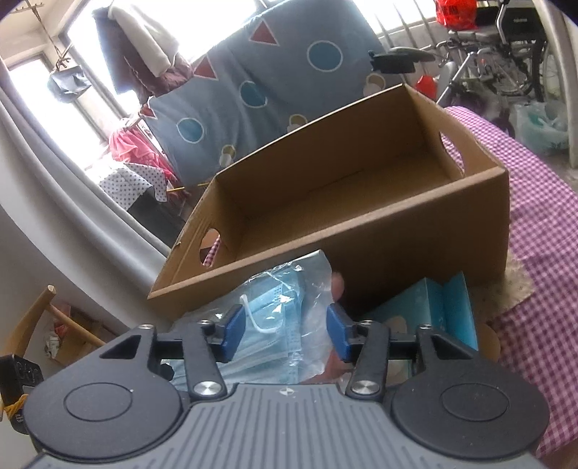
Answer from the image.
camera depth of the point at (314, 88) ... 1.40 m.
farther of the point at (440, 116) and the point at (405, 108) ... The point at (405, 108).
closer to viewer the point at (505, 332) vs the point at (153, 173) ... The point at (505, 332).
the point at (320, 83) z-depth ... 1.38 m.
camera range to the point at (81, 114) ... 1.55 m.
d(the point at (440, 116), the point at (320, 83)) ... 1.41 m.
